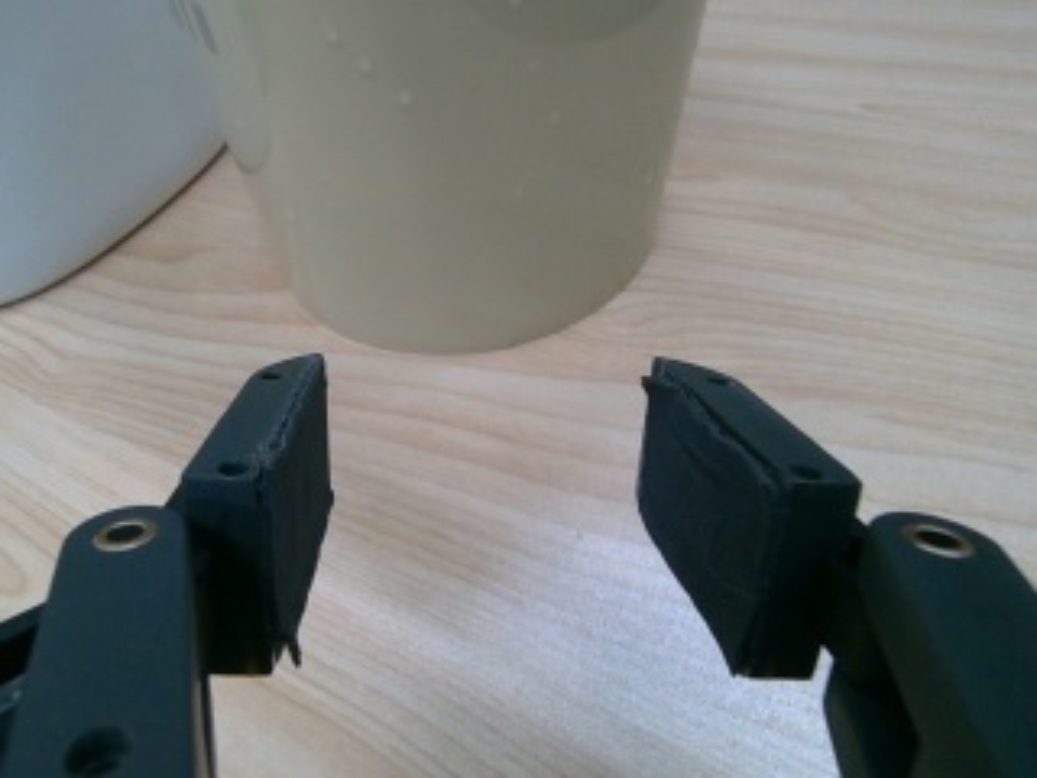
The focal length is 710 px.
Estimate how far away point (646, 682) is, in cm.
14.4
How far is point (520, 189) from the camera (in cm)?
17.2
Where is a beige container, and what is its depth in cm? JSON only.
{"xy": [448, 124], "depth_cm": 15.3}
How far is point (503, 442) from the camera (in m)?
0.19
